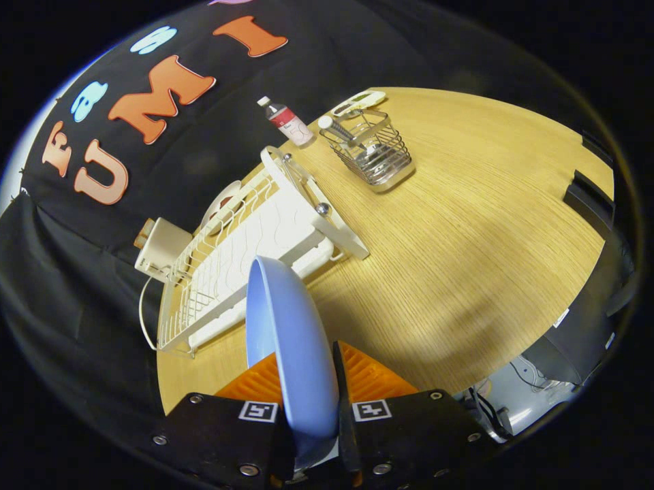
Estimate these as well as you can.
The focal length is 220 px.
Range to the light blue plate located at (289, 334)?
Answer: around 93 millimeters
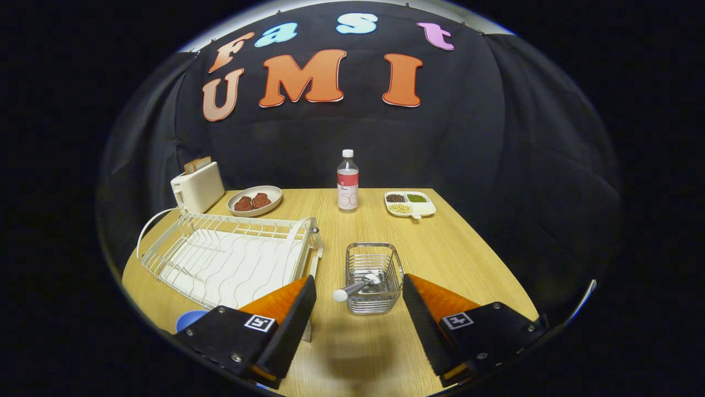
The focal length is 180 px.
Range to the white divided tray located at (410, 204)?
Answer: around 524 millimeters
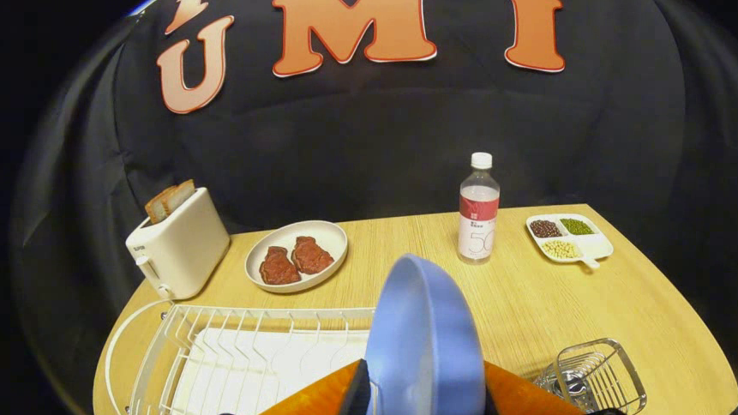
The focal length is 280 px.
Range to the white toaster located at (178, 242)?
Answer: around 396 millimeters
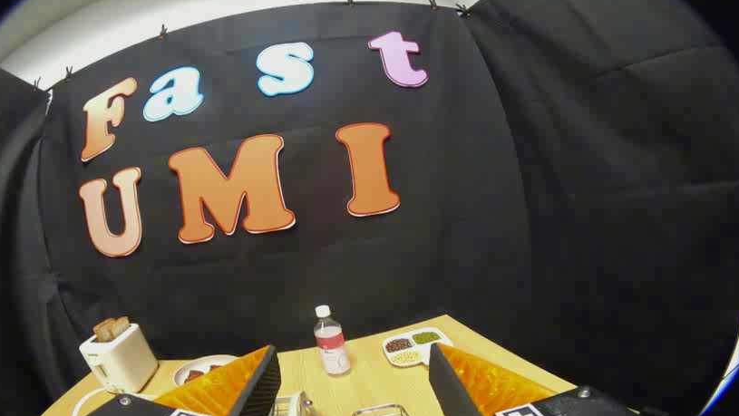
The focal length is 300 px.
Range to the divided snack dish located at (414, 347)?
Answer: around 597 millimeters
